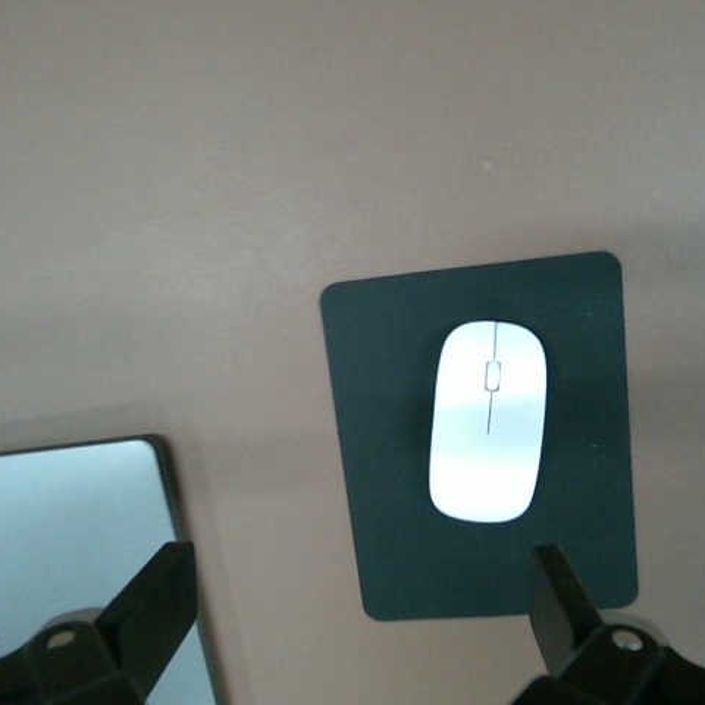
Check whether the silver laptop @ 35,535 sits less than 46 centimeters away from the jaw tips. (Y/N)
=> Y
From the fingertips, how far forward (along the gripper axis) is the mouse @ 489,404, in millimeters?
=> 135 millimeters
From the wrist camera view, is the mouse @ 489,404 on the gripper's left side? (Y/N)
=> N
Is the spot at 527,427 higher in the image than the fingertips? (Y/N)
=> Y
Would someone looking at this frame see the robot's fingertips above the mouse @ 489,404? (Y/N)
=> N
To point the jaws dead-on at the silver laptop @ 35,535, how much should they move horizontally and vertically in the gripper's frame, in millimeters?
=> 216 millimeters left, then 64 millimeters down
